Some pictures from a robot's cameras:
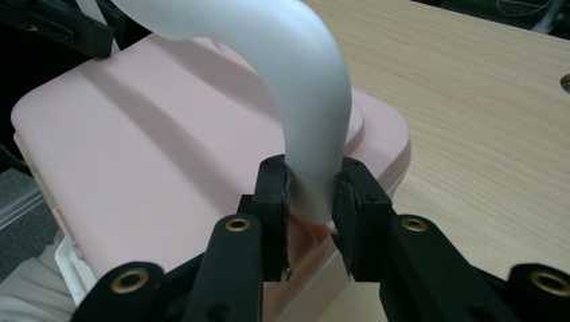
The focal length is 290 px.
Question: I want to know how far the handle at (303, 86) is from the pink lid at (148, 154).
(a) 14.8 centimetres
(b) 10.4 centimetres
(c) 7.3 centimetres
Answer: (b)

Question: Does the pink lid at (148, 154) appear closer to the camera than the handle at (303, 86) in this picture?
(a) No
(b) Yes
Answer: (a)

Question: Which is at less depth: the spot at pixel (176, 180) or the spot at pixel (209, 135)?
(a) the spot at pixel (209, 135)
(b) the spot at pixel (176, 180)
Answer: (b)

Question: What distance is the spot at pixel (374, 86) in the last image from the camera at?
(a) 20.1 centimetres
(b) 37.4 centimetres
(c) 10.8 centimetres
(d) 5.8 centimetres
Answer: (b)

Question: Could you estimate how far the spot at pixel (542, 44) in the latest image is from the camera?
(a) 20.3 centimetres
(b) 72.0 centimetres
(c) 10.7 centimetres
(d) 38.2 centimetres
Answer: (d)

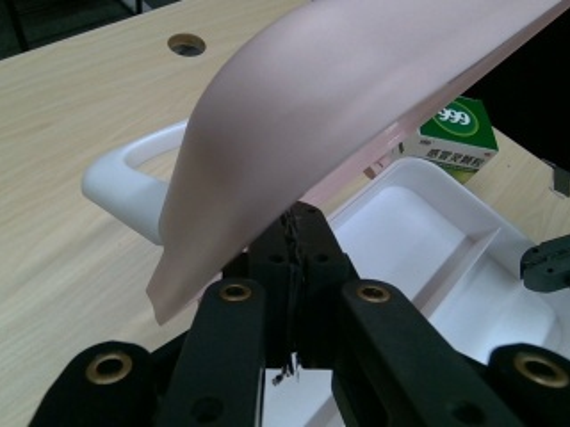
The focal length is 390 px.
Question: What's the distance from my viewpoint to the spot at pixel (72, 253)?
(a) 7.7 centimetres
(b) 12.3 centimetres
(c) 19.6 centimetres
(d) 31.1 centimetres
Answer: (d)

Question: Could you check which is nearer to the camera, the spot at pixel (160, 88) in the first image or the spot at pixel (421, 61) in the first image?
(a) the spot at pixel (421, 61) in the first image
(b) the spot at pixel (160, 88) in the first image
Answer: (b)

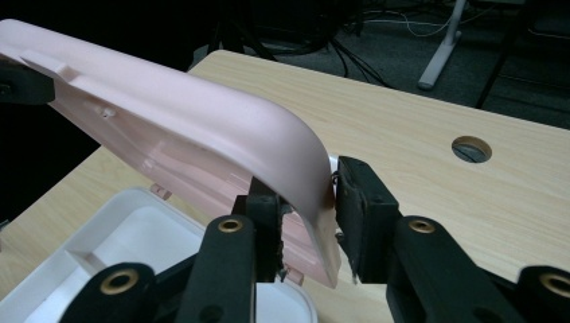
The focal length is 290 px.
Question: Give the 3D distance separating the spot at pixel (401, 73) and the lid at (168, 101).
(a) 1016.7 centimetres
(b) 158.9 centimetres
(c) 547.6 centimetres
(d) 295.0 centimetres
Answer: (b)

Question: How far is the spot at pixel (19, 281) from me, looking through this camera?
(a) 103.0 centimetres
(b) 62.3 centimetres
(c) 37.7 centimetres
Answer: (c)

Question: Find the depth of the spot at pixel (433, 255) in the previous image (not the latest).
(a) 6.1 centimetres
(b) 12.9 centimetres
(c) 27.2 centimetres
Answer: (c)

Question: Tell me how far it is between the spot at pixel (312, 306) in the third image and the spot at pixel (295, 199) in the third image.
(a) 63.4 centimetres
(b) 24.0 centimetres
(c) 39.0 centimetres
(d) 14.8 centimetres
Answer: (d)

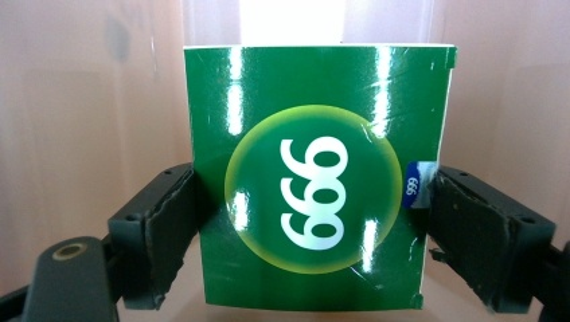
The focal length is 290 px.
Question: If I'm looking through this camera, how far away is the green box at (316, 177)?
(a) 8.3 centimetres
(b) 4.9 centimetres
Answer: (a)

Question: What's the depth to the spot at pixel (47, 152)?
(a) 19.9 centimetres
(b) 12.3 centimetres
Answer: (a)

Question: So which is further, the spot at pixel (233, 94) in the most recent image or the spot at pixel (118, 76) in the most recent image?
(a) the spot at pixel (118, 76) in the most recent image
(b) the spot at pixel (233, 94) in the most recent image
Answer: (a)

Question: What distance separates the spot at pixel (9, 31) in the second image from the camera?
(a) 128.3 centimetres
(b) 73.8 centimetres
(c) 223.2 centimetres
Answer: (a)

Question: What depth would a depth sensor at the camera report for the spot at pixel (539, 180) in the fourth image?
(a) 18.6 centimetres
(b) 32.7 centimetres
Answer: (a)

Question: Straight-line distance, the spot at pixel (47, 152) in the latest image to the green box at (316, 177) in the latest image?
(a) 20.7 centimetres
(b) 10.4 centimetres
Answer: (a)

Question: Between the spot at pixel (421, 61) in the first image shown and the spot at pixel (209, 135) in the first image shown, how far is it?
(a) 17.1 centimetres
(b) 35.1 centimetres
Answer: (b)

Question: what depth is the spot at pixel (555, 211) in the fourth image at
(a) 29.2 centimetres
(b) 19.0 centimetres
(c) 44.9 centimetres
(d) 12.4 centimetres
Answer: (b)

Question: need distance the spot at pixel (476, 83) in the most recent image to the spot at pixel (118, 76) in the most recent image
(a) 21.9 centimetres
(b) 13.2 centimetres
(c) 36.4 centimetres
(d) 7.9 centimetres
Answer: (a)

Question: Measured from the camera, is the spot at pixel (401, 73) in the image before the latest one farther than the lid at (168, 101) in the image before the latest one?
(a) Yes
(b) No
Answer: (a)

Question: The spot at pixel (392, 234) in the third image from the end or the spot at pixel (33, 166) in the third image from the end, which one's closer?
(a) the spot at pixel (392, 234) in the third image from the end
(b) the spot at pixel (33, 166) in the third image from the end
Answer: (a)

